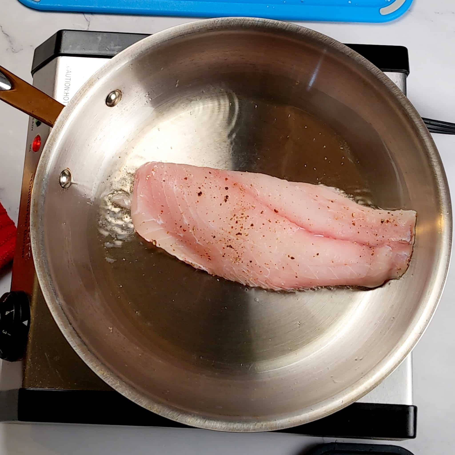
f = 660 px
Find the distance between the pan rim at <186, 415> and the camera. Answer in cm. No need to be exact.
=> 42 cm
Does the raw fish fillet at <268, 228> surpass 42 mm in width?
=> yes
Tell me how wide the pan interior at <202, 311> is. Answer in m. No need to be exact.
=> 0.29 m
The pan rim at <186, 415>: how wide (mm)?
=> 278 mm
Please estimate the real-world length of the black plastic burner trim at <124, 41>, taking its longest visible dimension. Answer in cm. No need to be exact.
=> 28 cm
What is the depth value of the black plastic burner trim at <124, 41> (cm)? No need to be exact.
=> 49 cm
